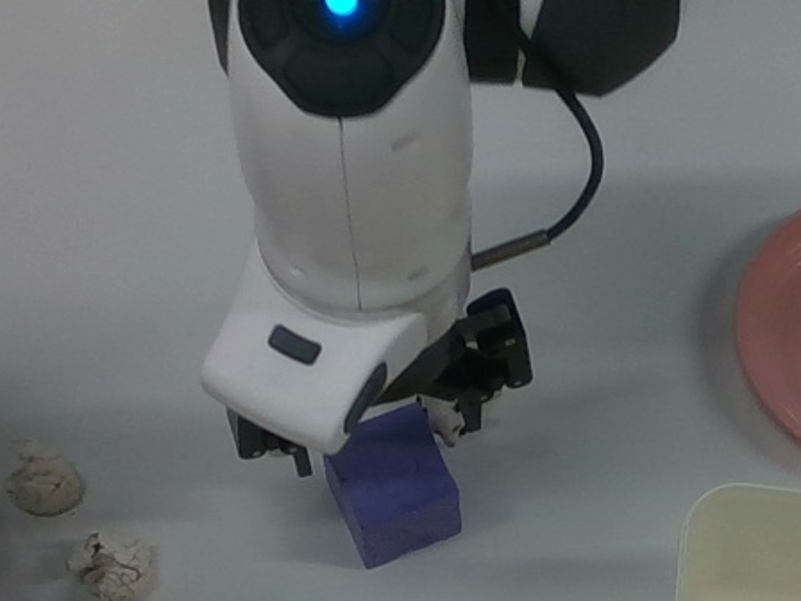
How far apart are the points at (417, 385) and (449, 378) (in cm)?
6.0
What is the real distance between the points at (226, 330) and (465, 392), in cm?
17.1
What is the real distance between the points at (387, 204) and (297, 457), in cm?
27.0
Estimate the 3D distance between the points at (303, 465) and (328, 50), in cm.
33.4
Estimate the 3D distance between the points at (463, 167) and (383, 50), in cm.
7.4
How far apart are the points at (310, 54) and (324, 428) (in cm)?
16.5
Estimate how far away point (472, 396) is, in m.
0.812
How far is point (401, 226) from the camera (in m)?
0.581
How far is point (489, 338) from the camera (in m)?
0.774
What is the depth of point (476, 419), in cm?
84.1
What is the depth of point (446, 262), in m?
0.634
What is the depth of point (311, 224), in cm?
57.6
